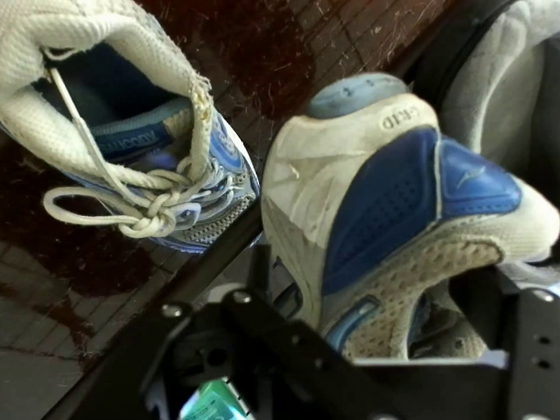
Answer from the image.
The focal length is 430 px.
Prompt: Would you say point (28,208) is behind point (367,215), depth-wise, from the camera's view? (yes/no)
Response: yes

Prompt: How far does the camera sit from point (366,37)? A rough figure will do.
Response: Roughly 370 mm.

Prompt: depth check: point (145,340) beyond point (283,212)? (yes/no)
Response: no

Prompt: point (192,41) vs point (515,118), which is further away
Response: It's point (192,41).

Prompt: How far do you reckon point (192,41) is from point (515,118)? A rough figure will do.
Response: Looks like 208 mm.

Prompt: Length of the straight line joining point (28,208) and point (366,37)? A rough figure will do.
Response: Close to 300 mm.

